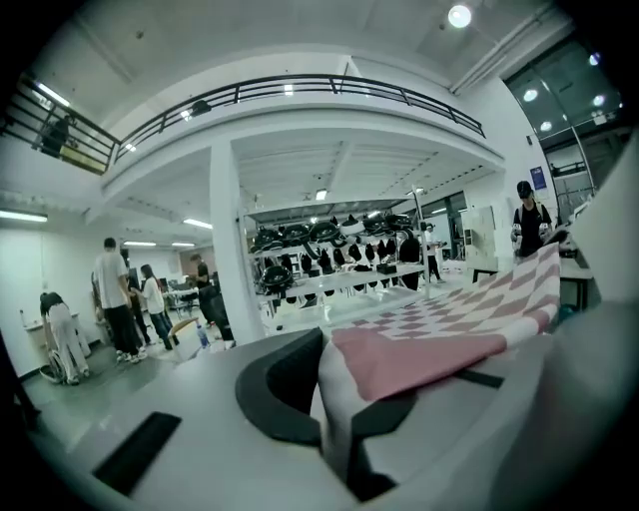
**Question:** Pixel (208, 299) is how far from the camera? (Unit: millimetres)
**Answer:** Maybe 1695 millimetres.

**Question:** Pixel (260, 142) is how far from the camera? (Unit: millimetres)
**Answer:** Approximately 1335 millimetres.

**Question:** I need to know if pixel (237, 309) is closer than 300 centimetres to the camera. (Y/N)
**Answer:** Y.

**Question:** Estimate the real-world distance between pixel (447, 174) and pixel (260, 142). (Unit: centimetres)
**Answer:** Around 442.5 centimetres, point to point.

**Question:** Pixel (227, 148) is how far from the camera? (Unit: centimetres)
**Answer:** Depth: 118.6 centimetres.

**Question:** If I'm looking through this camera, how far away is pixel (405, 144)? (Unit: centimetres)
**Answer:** The depth is 160.7 centimetres.

